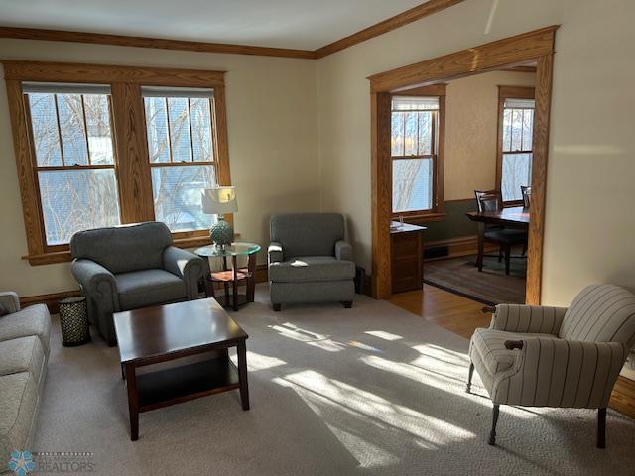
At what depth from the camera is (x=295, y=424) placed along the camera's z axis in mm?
2680

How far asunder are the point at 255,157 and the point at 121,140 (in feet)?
4.69

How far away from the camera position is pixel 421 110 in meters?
6.26

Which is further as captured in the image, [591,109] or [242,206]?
[242,206]

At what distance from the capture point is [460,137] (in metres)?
6.58

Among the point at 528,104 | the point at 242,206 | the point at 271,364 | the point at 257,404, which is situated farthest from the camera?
the point at 528,104

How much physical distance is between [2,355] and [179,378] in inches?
38.8

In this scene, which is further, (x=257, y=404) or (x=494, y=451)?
(x=257, y=404)

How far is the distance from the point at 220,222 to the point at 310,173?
1.44 meters

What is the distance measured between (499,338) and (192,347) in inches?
68.5

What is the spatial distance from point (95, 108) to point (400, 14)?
3040mm

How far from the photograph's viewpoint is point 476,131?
21.9ft

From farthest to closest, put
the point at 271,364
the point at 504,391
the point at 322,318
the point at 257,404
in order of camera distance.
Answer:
the point at 322,318, the point at 271,364, the point at 257,404, the point at 504,391

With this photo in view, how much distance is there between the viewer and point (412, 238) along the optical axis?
5145 millimetres

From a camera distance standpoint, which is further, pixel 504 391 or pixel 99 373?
pixel 99 373

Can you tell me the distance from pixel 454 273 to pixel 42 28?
507 centimetres

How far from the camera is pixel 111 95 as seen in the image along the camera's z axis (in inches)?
185

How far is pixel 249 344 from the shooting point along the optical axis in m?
3.83

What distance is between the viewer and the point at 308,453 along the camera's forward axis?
7.92ft

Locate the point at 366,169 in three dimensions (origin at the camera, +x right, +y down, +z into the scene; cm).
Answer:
(51, -72, 492)

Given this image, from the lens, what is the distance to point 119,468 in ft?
7.71

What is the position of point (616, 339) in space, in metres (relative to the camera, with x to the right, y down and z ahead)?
(1.49, 0.51, 2.35)

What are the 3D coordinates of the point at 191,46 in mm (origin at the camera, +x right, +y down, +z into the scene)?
(-1308, -2001, 4938)
